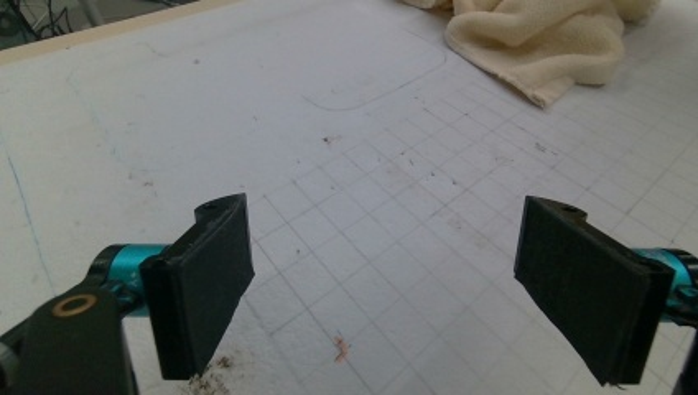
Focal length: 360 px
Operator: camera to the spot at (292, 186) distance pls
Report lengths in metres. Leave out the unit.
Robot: 0.215
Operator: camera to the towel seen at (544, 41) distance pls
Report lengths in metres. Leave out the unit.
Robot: 0.305
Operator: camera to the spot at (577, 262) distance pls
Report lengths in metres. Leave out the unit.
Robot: 0.079
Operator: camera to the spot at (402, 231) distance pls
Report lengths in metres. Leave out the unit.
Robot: 0.196
